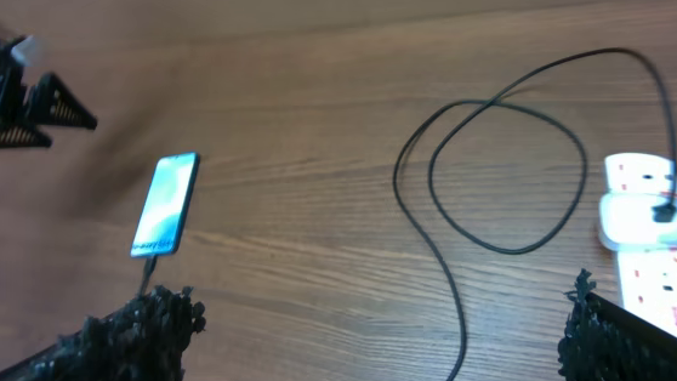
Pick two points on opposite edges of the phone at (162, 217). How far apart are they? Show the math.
Real size: about 15.8 cm
Opposite edges: (152, 255), (180, 154)
Size in the image = sqrt((180 - 152)^2 + (255 - 154)^2) = 105 px
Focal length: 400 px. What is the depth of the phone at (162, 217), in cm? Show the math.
Distance = focal length * real size / size in the image = 400 * 15.8 / 105 = 60.2 cm
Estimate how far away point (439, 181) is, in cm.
47.9
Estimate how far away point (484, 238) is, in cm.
43.1
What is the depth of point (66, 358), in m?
0.06
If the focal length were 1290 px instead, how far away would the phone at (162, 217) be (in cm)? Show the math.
Distance = focal length * real size / size in the image = 1290 * 15.8 / 105 = 194.1 cm
